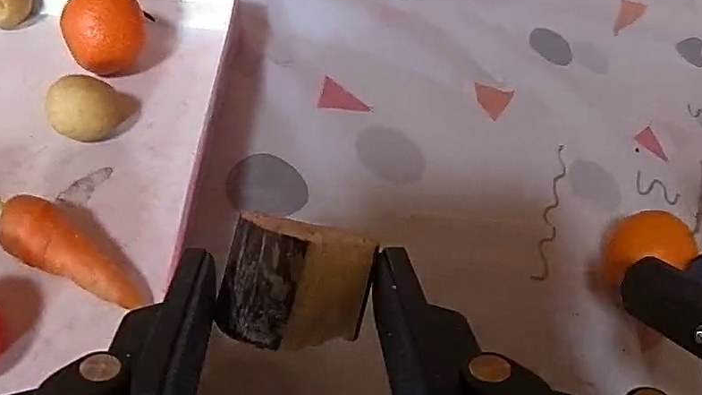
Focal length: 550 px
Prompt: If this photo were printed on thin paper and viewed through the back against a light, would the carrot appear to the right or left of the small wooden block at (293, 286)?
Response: Right

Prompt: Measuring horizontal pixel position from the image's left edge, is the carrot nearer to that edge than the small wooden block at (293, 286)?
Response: Yes

